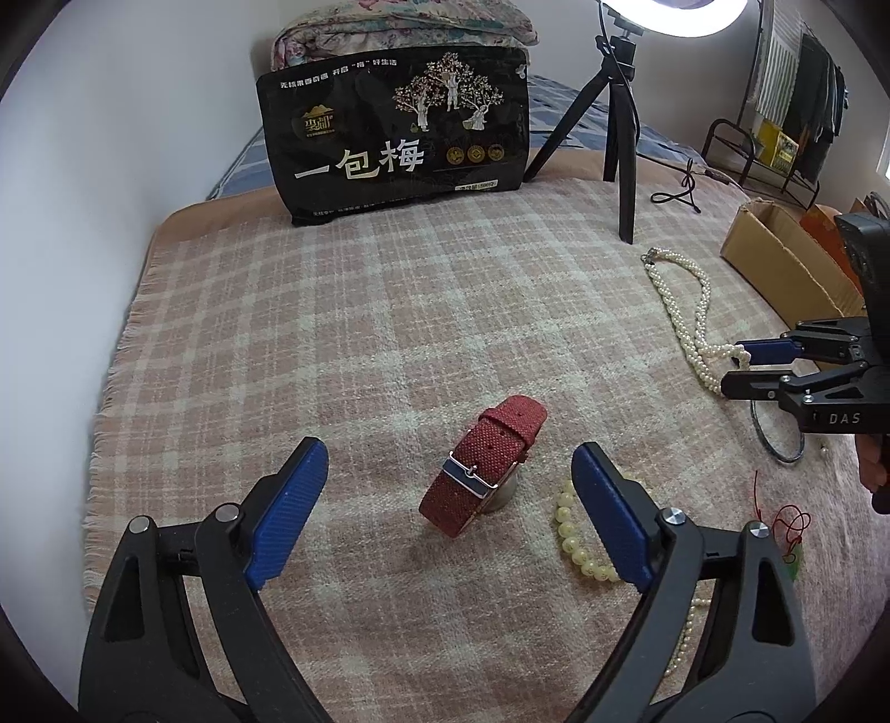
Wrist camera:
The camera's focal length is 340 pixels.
Operator: Would a 40 millimetres slot accommodate the red-strapped watch widthwise?
[1] No [2] Yes
Robot: [2]
Operator: Please determine how far apart the black snack bag seen at x=362, y=131 and the red-strapped watch seen at x=499, y=442 are.
[1] 259 millimetres [2] 59 millimetres [3] 123 millimetres
Robot: [1]
Operator: The red-strapped watch and the black snack bag: which is further from the camera?
[1] the red-strapped watch [2] the black snack bag
Robot: [2]
